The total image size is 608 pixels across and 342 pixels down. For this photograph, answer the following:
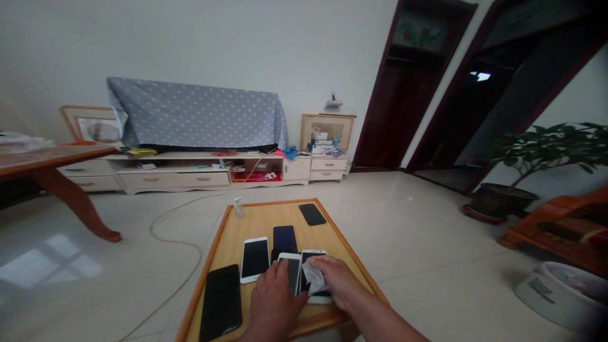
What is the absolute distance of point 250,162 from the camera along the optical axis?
1.966 meters

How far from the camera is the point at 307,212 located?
0.690m

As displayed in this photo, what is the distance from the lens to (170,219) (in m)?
1.264

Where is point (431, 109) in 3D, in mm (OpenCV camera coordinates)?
(1773, -1234, 2143)

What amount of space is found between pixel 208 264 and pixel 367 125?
2458 millimetres

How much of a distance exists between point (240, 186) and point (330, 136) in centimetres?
140.6

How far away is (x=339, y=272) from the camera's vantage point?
31.6cm

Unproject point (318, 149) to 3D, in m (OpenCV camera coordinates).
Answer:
(0.160, -0.405, 1.805)

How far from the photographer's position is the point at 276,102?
4.874 ft

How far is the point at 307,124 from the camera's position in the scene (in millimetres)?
1882

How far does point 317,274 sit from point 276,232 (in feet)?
0.824

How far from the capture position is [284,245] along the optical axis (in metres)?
0.487

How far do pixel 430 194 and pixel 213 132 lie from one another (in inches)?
112.20

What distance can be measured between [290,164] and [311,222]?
1.165 meters

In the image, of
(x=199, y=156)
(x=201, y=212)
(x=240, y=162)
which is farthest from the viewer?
(x=240, y=162)

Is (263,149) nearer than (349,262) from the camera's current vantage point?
No

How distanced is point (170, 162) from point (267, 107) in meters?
1.246

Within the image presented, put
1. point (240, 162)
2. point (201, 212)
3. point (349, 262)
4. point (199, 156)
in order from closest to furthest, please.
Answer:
1. point (349, 262)
2. point (201, 212)
3. point (199, 156)
4. point (240, 162)

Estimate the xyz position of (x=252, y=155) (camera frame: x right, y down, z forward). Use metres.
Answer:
(-0.586, -0.295, 1.684)

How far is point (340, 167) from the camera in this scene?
1887 mm

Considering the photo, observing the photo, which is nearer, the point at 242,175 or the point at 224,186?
the point at 224,186

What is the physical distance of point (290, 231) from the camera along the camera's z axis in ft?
1.830

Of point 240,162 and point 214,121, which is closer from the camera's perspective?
point 214,121
